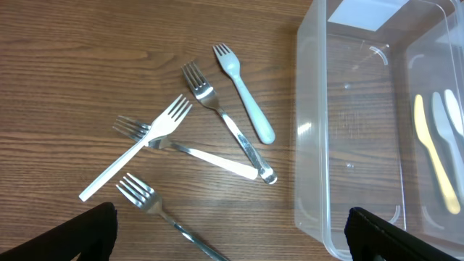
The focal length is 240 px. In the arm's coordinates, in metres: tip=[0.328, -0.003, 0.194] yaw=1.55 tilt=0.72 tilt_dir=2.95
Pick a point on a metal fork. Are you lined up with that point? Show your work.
Metal fork: at (201, 89)
Going straight down, the gripper lands at: (206, 197)
Gap right in the image ≈ -0.012 m
Gap up in the image ≈ 0.139 m
Image right, in the arm's axes = (cos(yaw), sin(yaw)) = (cos(1.55), sin(1.55)) = (0.021, 1.000)
Image up, in the arm's axes = (-sin(yaw), cos(yaw)) = (-1.000, 0.021)
Move = gap right * image right + gap up * image up = -0.012 * (0.021, 1.000) + 0.139 * (-1.000, 0.021) = (-0.139, -0.009) m
Goal = tip + move = (0.328, -0.003) + (-0.139, -0.009) = (0.189, -0.012) m
Length of the move = sqrt((-0.139)^2 + (-0.009)^2) = 0.139 m
Lined up (within 0.02 m)? 0.139 >= 0.02, so no
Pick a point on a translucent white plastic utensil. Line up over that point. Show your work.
Translucent white plastic utensil: at (440, 118)
Going straight down, the gripper lands at: (206, 197)
Gap right in the image ≈ 0.319 m
Gap up in the image ≈ 0.110 m
Image right, in the arm's axes = (cos(yaw), sin(yaw)) = (cos(1.55), sin(1.55)) = (0.021, 1.000)
Image up, in the arm's axes = (-sin(yaw), cos(yaw)) = (-1.000, 0.021)
Move = gap right * image right + gap up * image up = 0.319 * (0.021, 1.000) + 0.110 * (-1.000, 0.021) = (-0.103, 0.321) m
Goal = tip + move = (0.328, -0.003) + (-0.103, 0.321) = (0.225, 0.318) m
Length of the move = sqrt((-0.103)^2 + 0.321^2) = 0.337 m
Already lined up (within 0.02 m)? 0.337 >= 0.02, so no
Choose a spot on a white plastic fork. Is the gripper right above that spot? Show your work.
White plastic fork: at (228, 59)
Going straight down, the gripper lands at: (206, 197)
Gap right in the image ≈ 0.021 m
Gap up in the image ≈ 0.186 m
Image right, in the arm's axes = (cos(yaw), sin(yaw)) = (cos(1.55), sin(1.55)) = (0.021, 1.000)
Image up, in the arm's axes = (-sin(yaw), cos(yaw)) = (-1.000, 0.021)
Move = gap right * image right + gap up * image up = 0.021 * (0.021, 1.000) + 0.186 * (-1.000, 0.021) = (-0.186, 0.025) m
Goal = tip + move = (0.328, -0.003) + (-0.186, 0.025) = (0.142, 0.022) m
Length of the move = sqrt((-0.186)^2 + 0.025^2) = 0.188 m
Lined up (within 0.02 m)? 0.188 >= 0.02, so no
